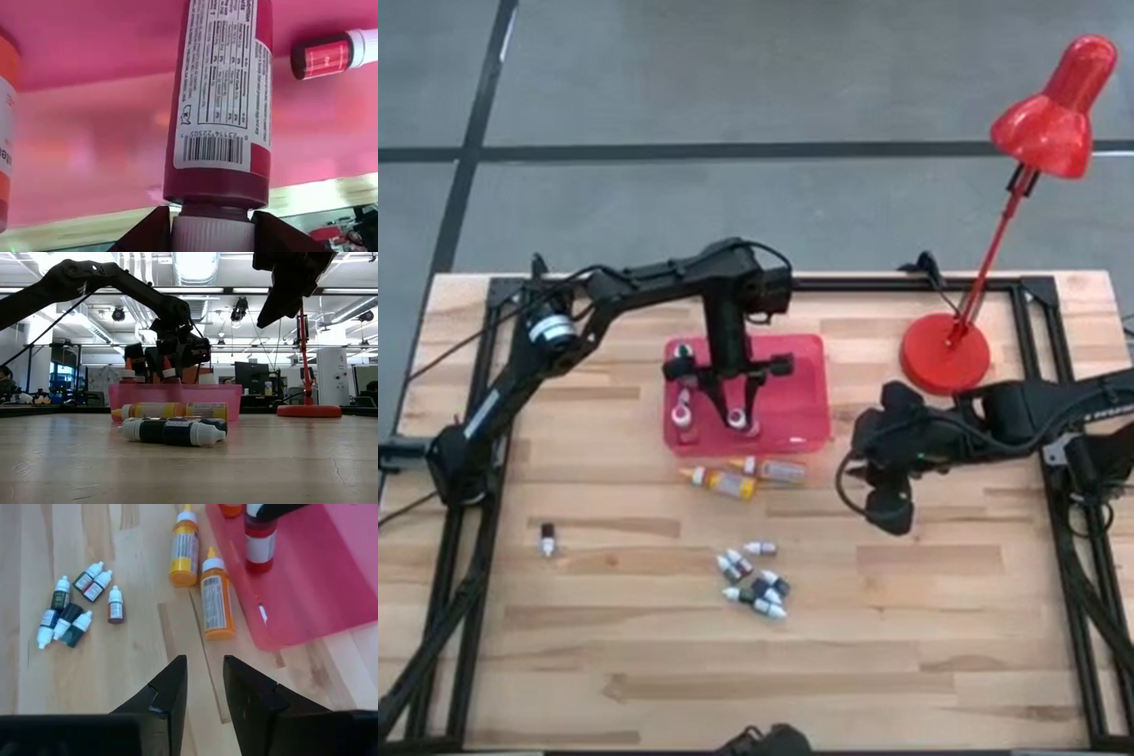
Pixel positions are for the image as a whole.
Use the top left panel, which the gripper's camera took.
Left or right: which way must the jaws travel to line up with the tiny red dropper bottle at (x=343, y=53)?
A: left
B: right
Answer: B
I'm the arm. In my wrist camera, how far is the tiny red dropper bottle at (x=343, y=53) above or below where I'm pointing?
A: 5.8 cm down
B: 5.8 cm up
Answer: B
